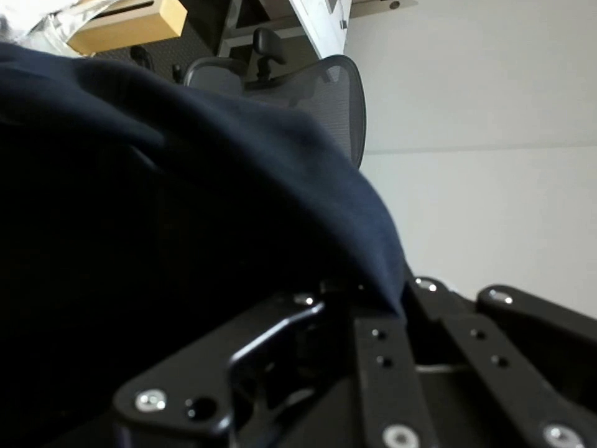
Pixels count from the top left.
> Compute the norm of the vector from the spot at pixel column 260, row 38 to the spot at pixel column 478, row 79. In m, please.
1.3
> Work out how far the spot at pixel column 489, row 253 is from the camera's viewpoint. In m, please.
2.1
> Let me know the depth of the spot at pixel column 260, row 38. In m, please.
1.9
